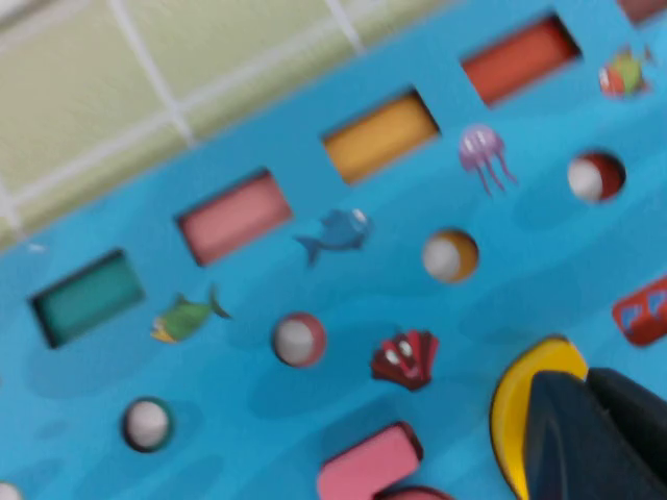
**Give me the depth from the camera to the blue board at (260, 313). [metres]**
Roughly 0.142 m from the viewpoint.

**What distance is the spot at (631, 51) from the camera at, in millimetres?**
It's 148 mm away.

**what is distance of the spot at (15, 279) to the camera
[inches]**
Looks like 5.8 in.

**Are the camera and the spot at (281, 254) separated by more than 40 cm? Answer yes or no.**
no

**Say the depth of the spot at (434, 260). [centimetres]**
Roughly 14.4 cm from the viewpoint.

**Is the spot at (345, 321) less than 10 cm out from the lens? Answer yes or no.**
no

